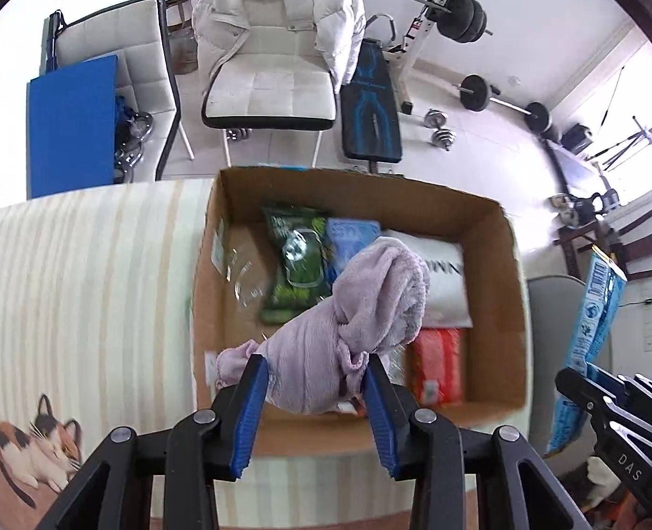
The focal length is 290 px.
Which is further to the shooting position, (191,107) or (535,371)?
(191,107)

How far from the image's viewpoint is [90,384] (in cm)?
25.2

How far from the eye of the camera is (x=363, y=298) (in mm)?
114

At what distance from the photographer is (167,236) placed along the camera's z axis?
1.085ft

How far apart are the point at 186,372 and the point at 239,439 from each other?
277mm

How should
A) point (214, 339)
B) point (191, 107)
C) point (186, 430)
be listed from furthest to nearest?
point (191, 107)
point (214, 339)
point (186, 430)

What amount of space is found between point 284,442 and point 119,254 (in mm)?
307

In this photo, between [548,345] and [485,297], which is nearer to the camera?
[485,297]

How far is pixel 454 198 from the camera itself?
0.310 m

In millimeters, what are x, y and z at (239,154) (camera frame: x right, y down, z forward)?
(-384, -511, 1206)

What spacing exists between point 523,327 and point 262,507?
38.2 centimetres

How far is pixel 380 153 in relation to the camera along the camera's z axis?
1258 millimetres

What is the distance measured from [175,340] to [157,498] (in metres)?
0.206

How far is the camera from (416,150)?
1.446 meters

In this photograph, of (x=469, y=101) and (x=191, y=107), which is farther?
(x=469, y=101)

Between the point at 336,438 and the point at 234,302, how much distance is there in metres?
0.186

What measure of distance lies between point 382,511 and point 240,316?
0.328 m

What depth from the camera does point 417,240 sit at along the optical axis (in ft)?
1.093

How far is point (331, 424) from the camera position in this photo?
0.275 metres

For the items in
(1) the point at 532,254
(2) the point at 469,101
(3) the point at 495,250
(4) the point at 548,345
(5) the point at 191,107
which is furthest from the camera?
(2) the point at 469,101

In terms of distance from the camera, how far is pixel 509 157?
1.693 meters

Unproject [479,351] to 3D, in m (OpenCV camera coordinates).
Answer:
(0.206, 0.111, 0.333)

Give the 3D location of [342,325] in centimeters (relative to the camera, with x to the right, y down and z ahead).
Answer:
(0.7, 2.5, 11.8)
